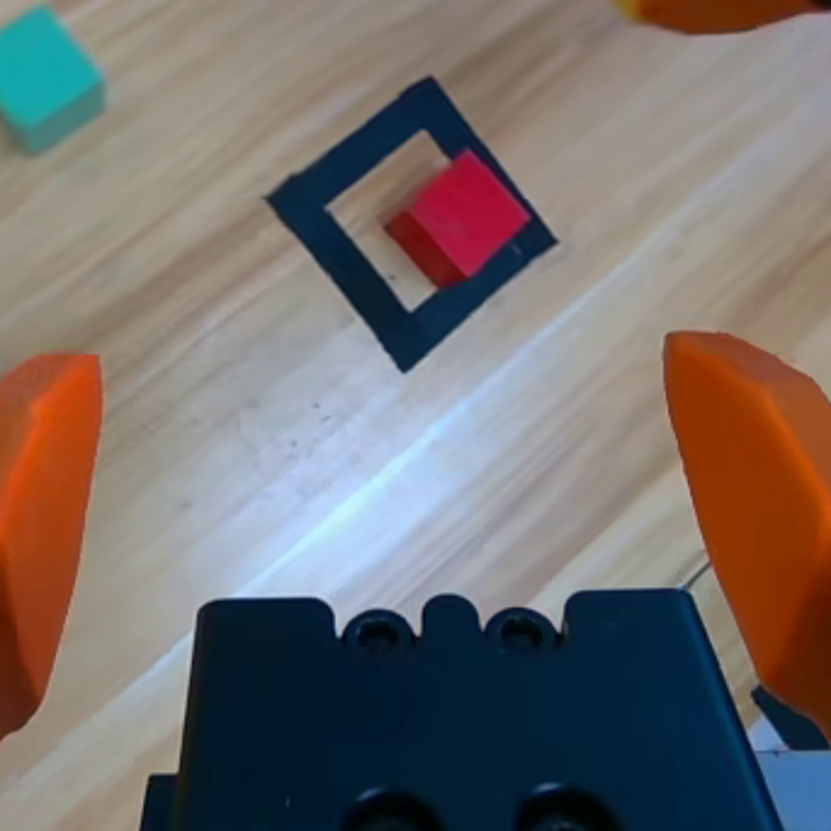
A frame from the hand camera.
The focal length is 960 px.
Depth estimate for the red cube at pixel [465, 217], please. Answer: 41.3 cm from the camera.
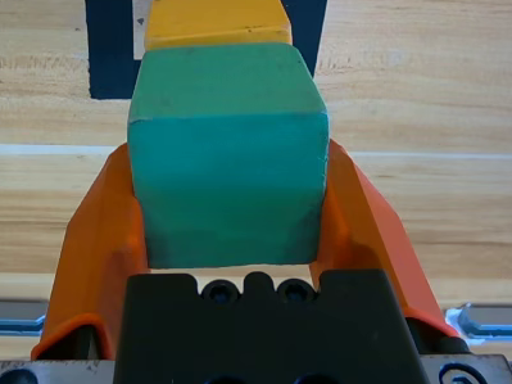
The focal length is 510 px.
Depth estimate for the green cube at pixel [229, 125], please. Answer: 10.5 cm from the camera.
